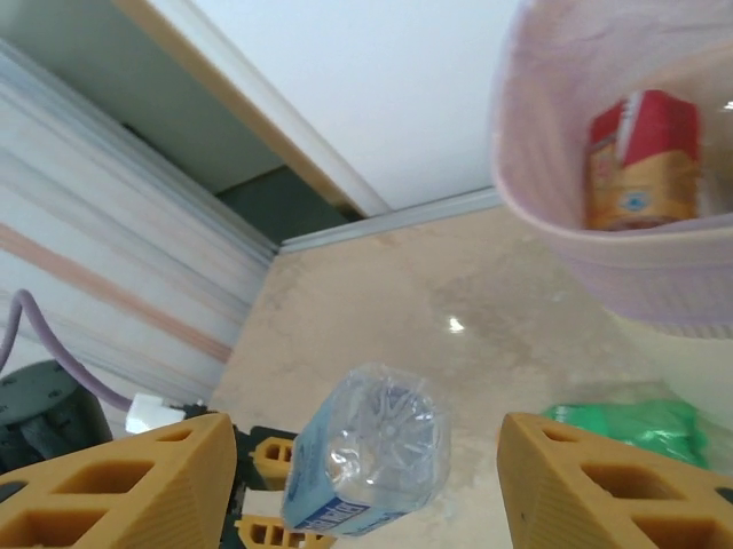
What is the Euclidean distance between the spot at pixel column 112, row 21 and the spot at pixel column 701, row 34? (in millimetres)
3009 millimeters
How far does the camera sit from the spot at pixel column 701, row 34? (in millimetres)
307 millimeters
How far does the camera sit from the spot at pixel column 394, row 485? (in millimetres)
191 millimeters
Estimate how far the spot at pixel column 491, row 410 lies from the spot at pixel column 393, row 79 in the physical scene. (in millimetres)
460 millimeters
